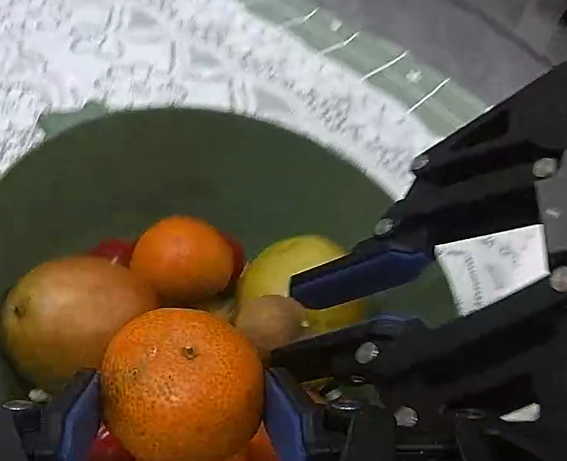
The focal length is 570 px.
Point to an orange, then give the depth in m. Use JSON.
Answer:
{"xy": [182, 386], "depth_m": 0.133}

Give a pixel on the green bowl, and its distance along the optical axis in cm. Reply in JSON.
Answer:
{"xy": [107, 162], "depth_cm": 25.2}

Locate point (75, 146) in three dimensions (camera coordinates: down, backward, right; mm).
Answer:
(-37, -234, -89)

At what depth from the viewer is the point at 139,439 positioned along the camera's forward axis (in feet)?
0.431

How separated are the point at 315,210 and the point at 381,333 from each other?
0.417ft

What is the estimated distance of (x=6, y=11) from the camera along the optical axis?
0.424m

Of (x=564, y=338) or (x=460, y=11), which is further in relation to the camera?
(x=460, y=11)

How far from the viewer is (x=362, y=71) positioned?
1.662ft

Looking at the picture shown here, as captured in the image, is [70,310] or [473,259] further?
[473,259]

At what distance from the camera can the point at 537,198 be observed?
0.162 meters

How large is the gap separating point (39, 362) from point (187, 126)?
5.12 inches

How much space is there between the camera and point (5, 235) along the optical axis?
0.204 m

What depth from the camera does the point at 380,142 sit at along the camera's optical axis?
17.24 inches

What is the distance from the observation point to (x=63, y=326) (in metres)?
0.194

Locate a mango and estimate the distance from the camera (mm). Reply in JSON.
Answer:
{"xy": [70, 312], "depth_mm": 196}

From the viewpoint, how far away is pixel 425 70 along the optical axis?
55.0 centimetres

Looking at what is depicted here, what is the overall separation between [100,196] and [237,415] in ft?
0.516

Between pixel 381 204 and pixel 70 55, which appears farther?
pixel 70 55

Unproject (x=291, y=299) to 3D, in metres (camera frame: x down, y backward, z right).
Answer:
(0.026, -0.218, 0.003)
